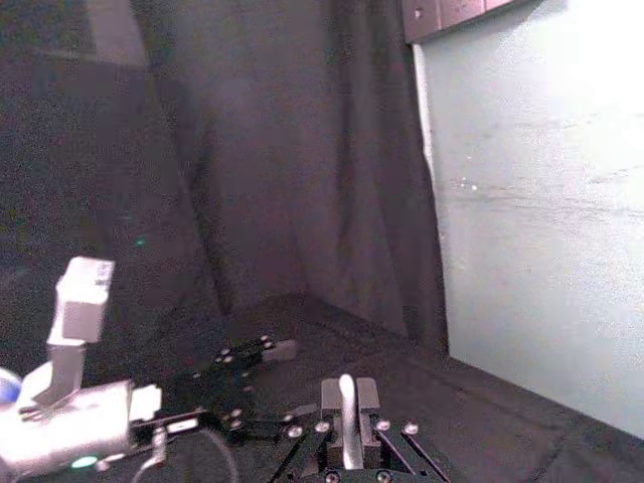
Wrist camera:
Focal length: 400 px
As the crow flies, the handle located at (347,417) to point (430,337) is 840 millimeters.
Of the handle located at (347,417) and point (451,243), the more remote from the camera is point (451,243).
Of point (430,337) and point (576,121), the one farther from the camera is point (430,337).
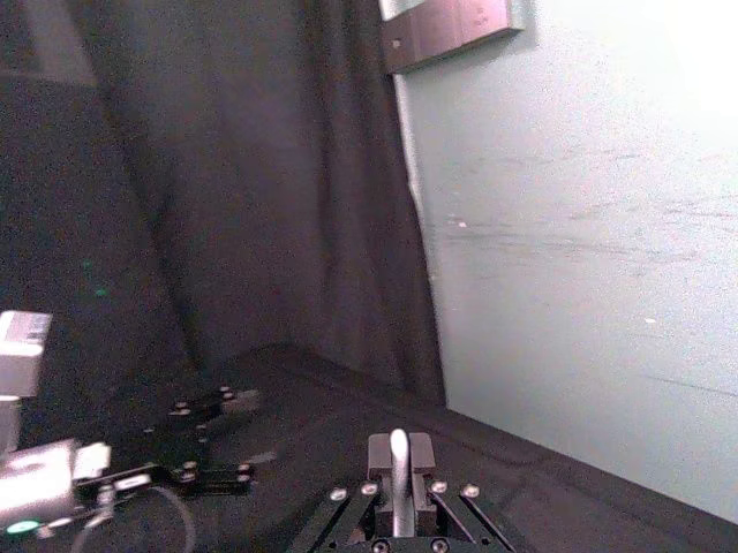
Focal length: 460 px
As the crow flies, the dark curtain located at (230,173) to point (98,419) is 470 millimeters.
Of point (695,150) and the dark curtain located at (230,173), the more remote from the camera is the dark curtain located at (230,173).
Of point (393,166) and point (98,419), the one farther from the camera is point (393,166).
